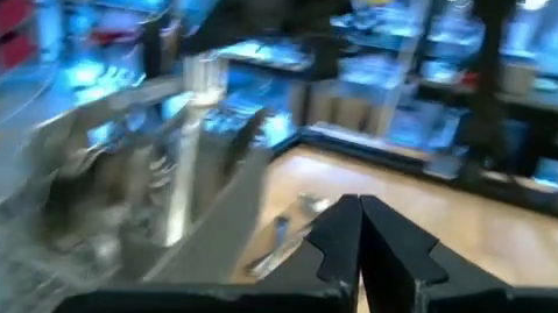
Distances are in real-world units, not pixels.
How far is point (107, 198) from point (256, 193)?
238 mm

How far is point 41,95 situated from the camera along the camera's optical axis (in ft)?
12.346

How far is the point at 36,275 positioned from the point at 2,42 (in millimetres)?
4128

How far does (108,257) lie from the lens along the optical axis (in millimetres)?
263

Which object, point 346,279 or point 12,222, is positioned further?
point 12,222

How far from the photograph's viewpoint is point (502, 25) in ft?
1.722

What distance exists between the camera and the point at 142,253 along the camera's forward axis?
271 millimetres

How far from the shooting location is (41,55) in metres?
3.788

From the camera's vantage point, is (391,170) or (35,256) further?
(391,170)

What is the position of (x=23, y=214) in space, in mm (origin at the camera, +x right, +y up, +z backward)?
(-146, -33, -231)

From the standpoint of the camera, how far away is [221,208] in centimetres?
35.2

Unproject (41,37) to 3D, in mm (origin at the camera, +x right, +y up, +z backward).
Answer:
(-2229, 1126, -3726)

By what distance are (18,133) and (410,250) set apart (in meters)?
3.445

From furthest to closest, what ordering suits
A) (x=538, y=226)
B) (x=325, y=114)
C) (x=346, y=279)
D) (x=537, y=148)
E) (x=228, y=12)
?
(x=325, y=114), (x=537, y=148), (x=538, y=226), (x=228, y=12), (x=346, y=279)

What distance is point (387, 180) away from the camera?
706mm

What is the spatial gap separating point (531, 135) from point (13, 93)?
413.8 cm

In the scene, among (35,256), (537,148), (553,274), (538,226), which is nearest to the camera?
(35,256)

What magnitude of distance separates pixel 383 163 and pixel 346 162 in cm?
7.6

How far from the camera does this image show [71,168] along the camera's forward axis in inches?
10.12

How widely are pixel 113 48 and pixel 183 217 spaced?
3.928m

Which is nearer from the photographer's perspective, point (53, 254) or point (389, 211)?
point (389, 211)

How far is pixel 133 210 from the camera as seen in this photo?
0.935 ft

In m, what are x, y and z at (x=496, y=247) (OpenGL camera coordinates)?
(0.318, -0.133, -0.523)
